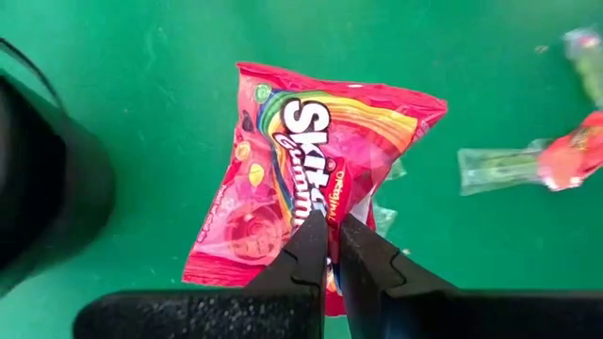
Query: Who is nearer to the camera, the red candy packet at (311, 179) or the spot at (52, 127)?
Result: the red candy packet at (311, 179)
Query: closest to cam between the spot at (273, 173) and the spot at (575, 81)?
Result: the spot at (273, 173)
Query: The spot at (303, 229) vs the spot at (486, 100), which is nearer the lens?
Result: the spot at (303, 229)
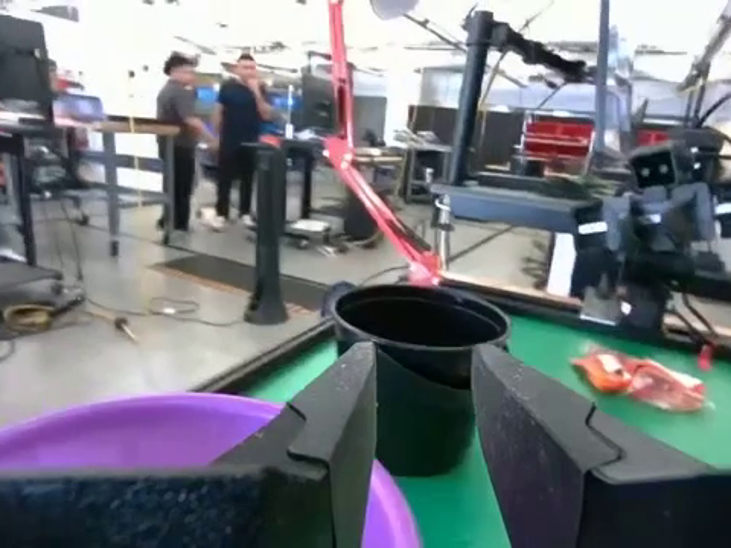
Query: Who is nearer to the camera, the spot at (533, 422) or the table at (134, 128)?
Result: the spot at (533, 422)
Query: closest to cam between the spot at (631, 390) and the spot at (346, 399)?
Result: the spot at (346, 399)
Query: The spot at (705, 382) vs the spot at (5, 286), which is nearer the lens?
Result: the spot at (705, 382)
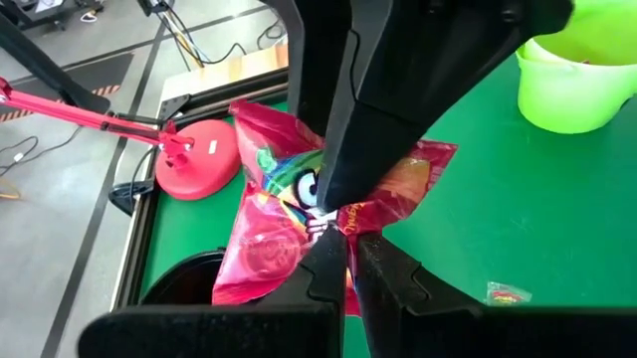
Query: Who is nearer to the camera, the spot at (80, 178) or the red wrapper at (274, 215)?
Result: the red wrapper at (274, 215)
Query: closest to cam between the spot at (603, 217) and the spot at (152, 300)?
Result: the spot at (152, 300)
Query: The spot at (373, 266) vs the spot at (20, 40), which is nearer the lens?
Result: the spot at (373, 266)
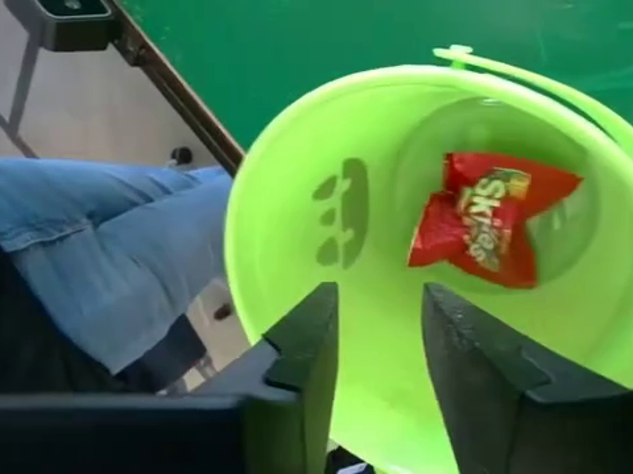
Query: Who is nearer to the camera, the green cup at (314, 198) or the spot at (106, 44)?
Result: the green cup at (314, 198)
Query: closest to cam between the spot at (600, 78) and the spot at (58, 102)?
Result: the spot at (600, 78)
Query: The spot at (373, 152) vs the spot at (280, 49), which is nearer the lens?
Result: the spot at (373, 152)
